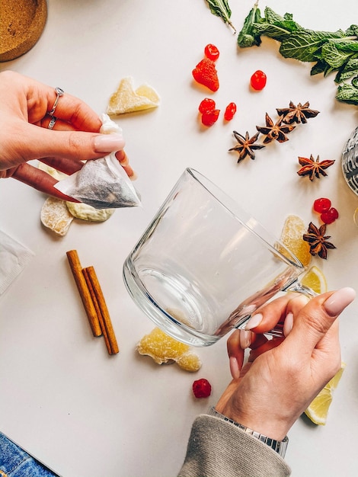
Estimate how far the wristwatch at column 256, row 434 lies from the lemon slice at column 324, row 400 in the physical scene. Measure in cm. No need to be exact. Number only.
11
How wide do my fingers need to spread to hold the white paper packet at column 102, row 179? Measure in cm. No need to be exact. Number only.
5
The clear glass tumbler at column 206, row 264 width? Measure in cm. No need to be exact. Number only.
10
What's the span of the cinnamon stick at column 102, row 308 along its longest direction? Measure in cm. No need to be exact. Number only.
7
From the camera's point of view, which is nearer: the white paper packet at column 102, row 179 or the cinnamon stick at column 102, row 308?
white paper packet
